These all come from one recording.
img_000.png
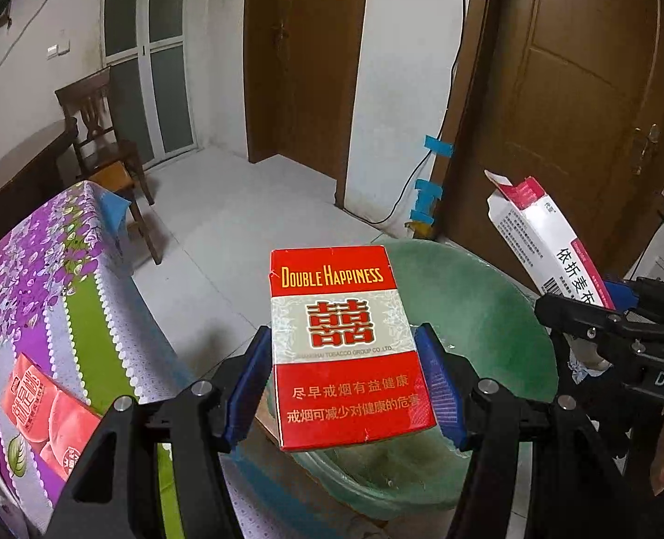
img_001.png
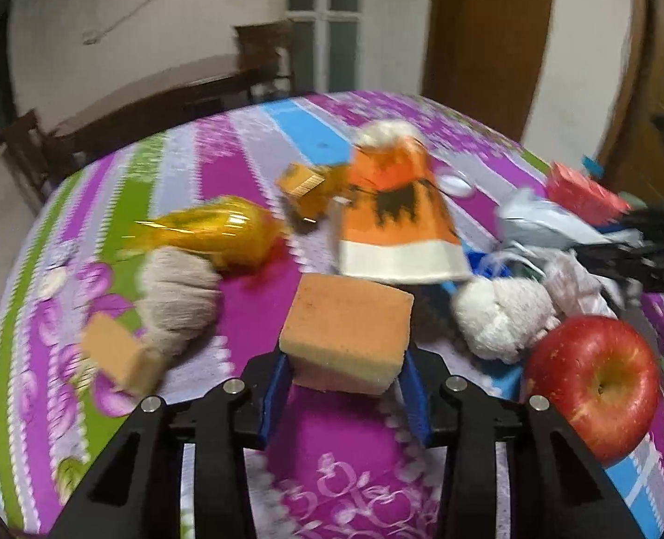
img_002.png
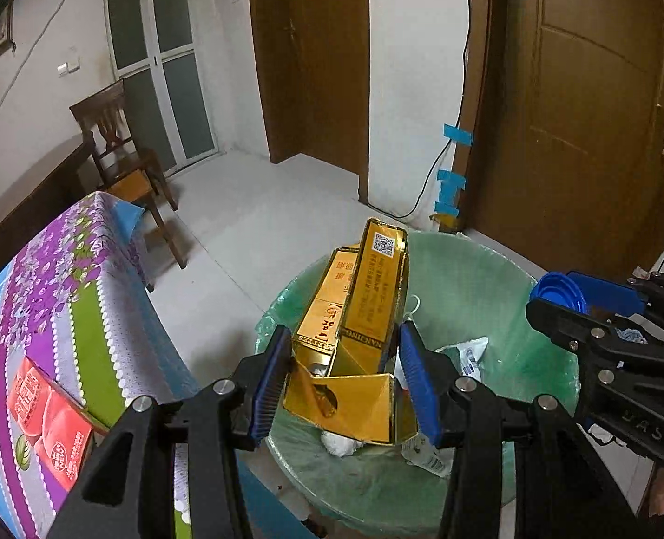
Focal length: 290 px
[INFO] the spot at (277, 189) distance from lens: 67.0 inches
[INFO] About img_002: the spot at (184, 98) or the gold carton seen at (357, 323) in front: the gold carton seen at (357, 323)
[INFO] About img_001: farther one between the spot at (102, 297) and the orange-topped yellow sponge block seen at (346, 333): the spot at (102, 297)
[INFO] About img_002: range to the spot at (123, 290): 9.7 inches
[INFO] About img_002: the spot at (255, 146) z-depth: 79.3 inches
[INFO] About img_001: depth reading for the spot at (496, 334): 4.6 inches
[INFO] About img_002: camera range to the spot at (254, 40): 50.5 inches
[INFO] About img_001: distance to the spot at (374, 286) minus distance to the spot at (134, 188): -6.4 inches
